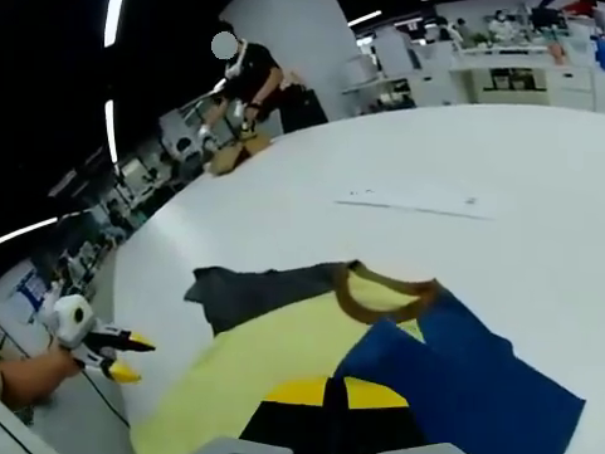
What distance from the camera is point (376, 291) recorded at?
0.28m

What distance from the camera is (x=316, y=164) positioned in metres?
0.75

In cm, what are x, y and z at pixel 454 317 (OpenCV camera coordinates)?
(14.1, 8.3, 20.9)

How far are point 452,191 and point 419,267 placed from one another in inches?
6.47

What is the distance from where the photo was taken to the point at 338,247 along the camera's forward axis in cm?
39.4

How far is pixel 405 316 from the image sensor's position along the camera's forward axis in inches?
9.48

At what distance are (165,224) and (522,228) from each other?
127.6 cm

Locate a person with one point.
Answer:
(247,74)

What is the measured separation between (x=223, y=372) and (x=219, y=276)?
217mm

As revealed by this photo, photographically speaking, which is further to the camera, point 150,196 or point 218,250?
point 150,196

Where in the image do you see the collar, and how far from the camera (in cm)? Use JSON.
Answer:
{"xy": [385, 288], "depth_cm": 28.2}

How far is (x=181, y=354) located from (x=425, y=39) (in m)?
5.01

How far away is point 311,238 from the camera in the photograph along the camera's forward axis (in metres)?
0.45

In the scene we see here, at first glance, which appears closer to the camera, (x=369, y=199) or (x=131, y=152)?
(x=369, y=199)

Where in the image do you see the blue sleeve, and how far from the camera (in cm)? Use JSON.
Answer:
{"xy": [479, 395], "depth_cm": 14.2}

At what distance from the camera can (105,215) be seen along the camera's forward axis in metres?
4.26

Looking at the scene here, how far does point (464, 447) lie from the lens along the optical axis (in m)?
0.12

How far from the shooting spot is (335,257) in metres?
0.38

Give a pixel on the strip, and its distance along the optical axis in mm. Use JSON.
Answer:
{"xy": [416, 200], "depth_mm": 399}

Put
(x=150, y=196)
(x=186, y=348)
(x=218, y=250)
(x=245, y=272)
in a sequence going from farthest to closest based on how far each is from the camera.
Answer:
(x=150, y=196), (x=218, y=250), (x=245, y=272), (x=186, y=348)

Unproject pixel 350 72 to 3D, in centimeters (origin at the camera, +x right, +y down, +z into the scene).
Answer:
(45.2, -162.1, 241.1)
